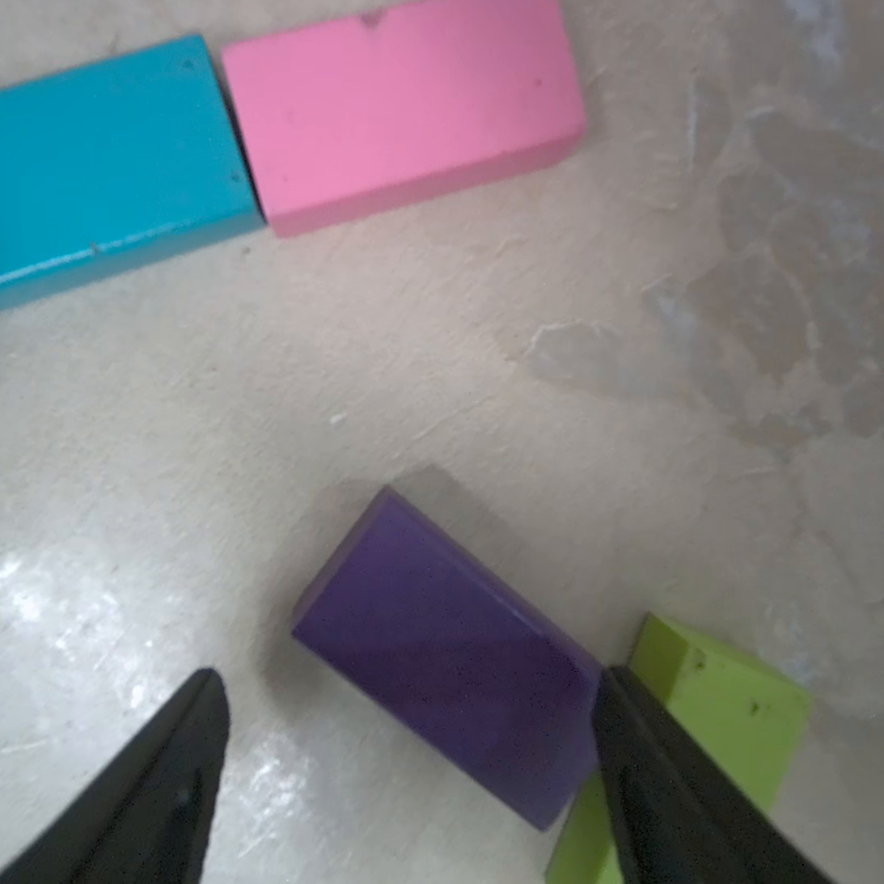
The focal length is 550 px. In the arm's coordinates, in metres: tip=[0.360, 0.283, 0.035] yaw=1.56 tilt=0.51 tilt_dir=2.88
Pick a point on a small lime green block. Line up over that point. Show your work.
Small lime green block: pixel (718, 697)
Where the gripper would land: (411, 697)
Error right in the image ≈ 0.060 m
Error up in the image ≈ -0.003 m
Image right, in the arm's axes = (cos(yaw), sin(yaw)) = (cos(1.56), sin(1.56)) = (0.011, 1.000)
Image up, in the arm's axes = (-sin(yaw), cos(yaw)) = (-1.000, 0.011)
Move = error right × image right + error up × image up = 0.060 × (0.011, 1.000) + (-0.003) × (-1.000, 0.011) = (0.004, 0.060) m
Target = tip + move = (0.360, 0.283) + (0.004, 0.060) = (0.364, 0.343) m
Length of the move = √(0.004² + 0.060²) = 0.060 m
Lined up before the move (within 0.02 m)? 0.060 ≥ 0.02, so no
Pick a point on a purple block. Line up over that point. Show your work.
Purple block: pixel (450, 665)
Where the gripper would land: (411, 697)
Error right in the image ≈ 0.007 m
Error up in the image ≈ 0.005 m
Image right, in the arm's axes = (cos(yaw), sin(yaw)) = (cos(1.56), sin(1.56)) = (0.011, 1.000)
Image up, in the arm's axes = (-sin(yaw), cos(yaw)) = (-1.000, 0.011)
Move = error right × image right + error up × image up = 0.007 × (0.011, 1.000) + 0.005 × (-1.000, 0.011) = (-0.005, 0.007) m
Target = tip + move = (0.360, 0.283) + (-0.005, 0.007) = (0.355, 0.290) m
Length of the move = √((-0.005)² + 0.007²) = 0.009 m
Lined up before the move (within 0.02 m)? 0.009 < 0.02, so yes
